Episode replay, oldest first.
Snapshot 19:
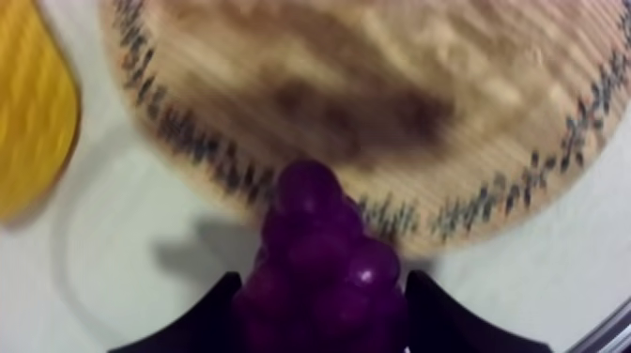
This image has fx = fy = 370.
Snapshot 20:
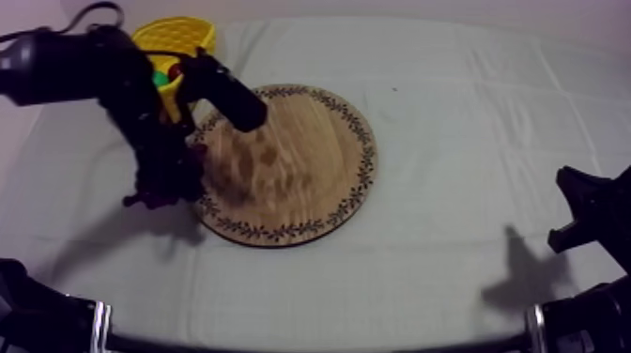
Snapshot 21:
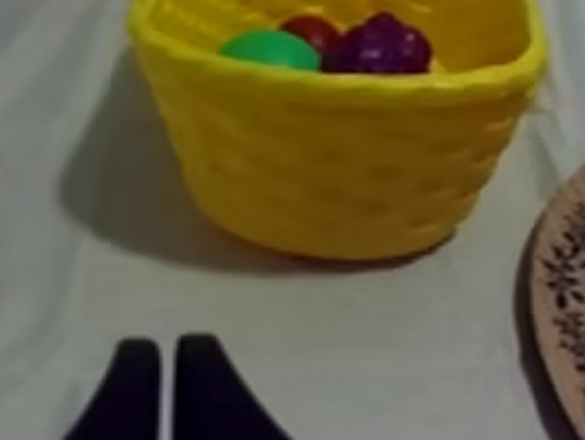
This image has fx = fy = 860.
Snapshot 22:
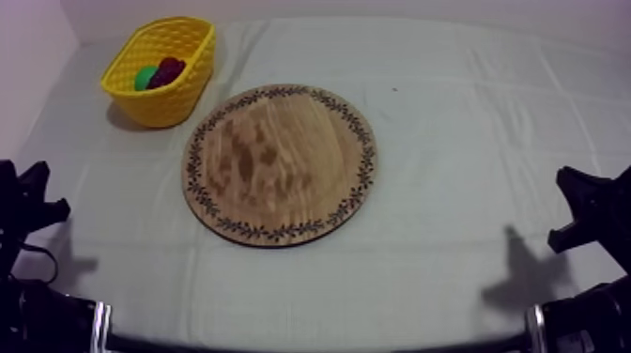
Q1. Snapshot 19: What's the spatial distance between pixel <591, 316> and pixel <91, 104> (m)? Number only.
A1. 0.397

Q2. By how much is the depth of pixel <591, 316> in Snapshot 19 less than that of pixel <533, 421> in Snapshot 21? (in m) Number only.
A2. 0.137

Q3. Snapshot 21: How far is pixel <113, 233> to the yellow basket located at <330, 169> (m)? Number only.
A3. 0.122

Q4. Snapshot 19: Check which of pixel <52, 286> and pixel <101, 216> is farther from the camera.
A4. pixel <52, 286>

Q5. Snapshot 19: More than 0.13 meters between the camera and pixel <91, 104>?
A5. yes

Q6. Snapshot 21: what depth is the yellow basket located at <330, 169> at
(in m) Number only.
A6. 0.378

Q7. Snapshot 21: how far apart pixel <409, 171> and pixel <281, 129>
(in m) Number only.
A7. 0.059

